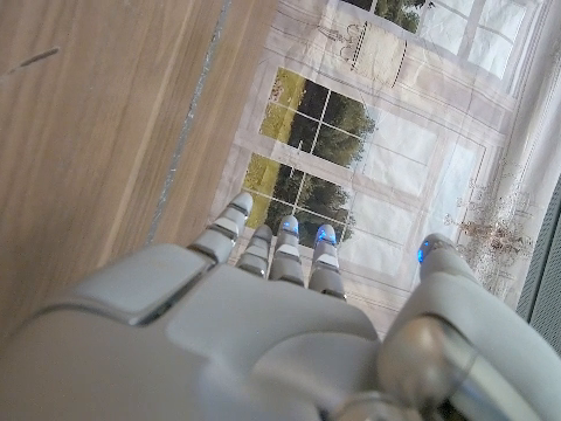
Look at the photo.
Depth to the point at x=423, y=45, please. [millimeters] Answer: 600mm
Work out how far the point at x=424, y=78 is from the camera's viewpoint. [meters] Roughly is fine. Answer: 0.60m
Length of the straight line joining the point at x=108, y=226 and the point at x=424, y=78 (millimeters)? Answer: 687mm
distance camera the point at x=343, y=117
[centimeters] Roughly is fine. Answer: 61cm
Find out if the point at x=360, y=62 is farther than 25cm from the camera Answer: Yes
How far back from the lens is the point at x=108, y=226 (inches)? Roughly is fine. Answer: 10in
